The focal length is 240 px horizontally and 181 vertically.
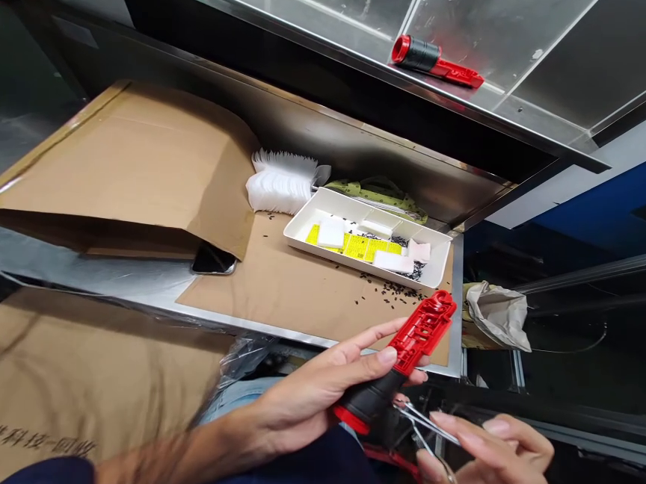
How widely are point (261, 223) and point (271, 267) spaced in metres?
0.150

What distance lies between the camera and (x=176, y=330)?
22.65 inches

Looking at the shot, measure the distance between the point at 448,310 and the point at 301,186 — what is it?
19.38 inches

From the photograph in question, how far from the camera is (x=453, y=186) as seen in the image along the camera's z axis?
651 mm

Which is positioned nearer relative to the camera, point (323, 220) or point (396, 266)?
point (396, 266)

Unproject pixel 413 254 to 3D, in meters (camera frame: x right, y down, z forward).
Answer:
(0.232, 0.043, 0.590)

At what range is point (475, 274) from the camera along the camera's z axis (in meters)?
1.416

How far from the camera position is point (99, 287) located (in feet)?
1.615

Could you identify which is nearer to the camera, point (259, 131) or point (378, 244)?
point (378, 244)

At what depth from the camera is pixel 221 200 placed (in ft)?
1.652

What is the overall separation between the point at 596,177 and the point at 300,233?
71.3 centimetres

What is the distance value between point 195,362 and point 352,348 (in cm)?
50.4

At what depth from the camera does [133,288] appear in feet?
1.615

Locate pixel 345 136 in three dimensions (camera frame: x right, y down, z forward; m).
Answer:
(0.060, -0.349, 0.623)

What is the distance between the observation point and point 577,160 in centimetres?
32.2

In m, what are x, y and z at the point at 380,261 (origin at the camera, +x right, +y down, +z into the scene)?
(0.140, 0.061, 0.567)

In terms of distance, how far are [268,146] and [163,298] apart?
0.536 metres

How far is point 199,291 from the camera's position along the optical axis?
0.495m

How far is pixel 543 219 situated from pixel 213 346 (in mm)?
991

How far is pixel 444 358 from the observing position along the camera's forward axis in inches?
18.80

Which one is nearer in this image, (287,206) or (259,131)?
(287,206)
